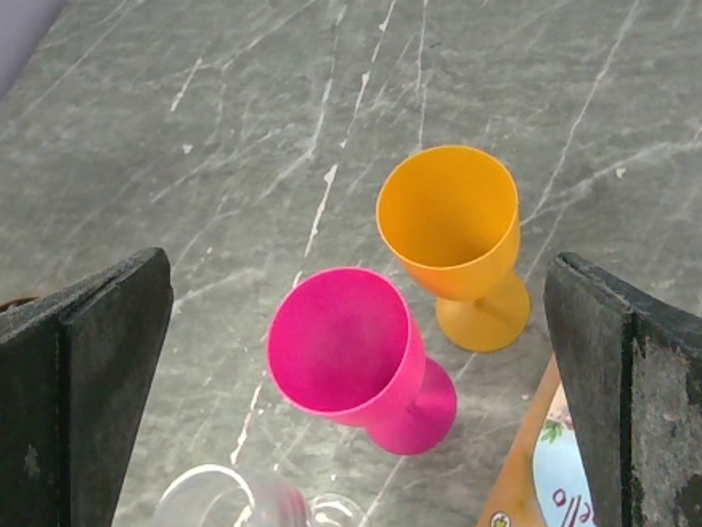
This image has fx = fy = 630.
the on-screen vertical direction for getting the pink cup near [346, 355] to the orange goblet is up
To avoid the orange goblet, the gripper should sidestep left.
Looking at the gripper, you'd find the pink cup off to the left in this shot.
